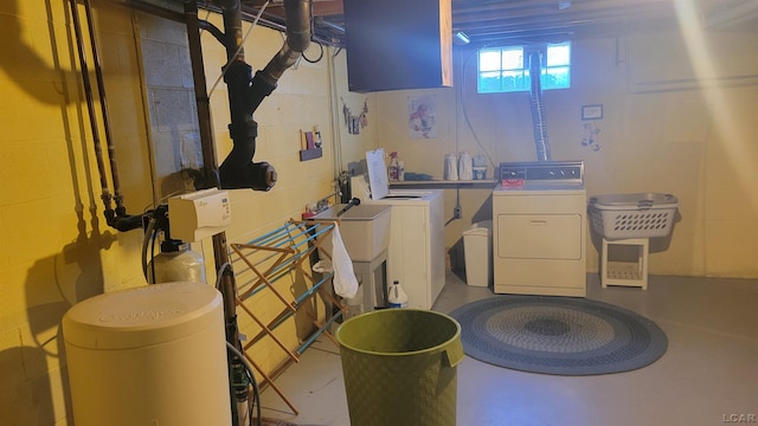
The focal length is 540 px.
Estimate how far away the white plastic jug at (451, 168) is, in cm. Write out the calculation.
Edge pixels: (451, 153), (451, 180)
Real size ≈ 25.4 cm
Size in pixels = 180 - 153 = 27 px
Depth = focal length × real size / size in pixels = 540 × 25.4 / 27 = 508.0 cm
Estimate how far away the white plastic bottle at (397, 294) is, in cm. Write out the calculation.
Edge pixels: (397, 280), (397, 308)
Real size ≈ 20.0 cm
Size in pixels = 308 - 280 = 28 px
Depth = focal length × real size / size in pixels = 540 × 20.0 / 28 = 385.7 cm
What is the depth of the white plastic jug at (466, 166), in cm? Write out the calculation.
Edge pixels: (465, 151), (465, 180)
Real size ≈ 26.7 cm
Size in pixels = 180 - 151 = 29 px
Depth = focal length × real size / size in pixels = 540 × 26.7 / 29 = 497.2 cm
